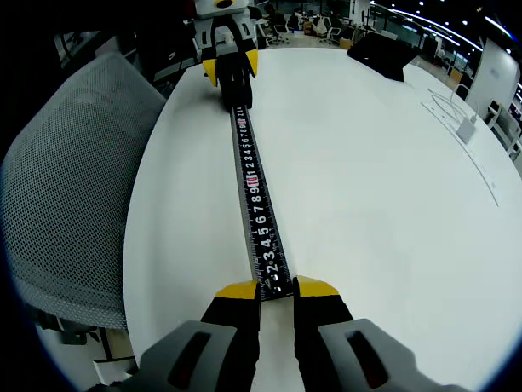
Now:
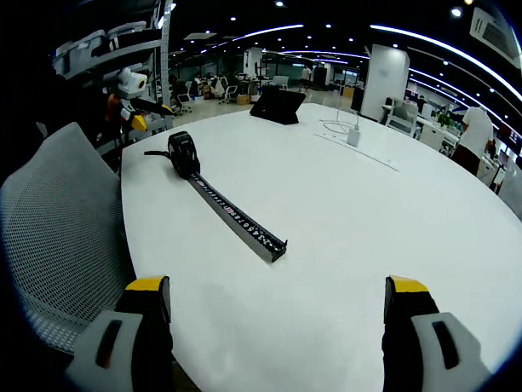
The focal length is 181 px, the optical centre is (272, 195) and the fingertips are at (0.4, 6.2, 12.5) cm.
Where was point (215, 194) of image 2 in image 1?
[250, 146]
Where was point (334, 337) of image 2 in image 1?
out of view
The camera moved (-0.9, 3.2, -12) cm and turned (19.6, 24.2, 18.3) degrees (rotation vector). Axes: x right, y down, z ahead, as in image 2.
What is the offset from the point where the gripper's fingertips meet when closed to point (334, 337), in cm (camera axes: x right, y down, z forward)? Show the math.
In image 1: out of view, so can't triangulate
Estimated depth ≈ 13.2 cm
Right of the camera ≈ 6.2 cm
Down from the camera ≈ 14.2 cm
Offset = (right, down, depth) − fingertips = (6.2, 14.2, 13.2) − (0.4, 6.2, 12.5) = (5.8, 8.0, 0.7) cm
Between the fingers? no
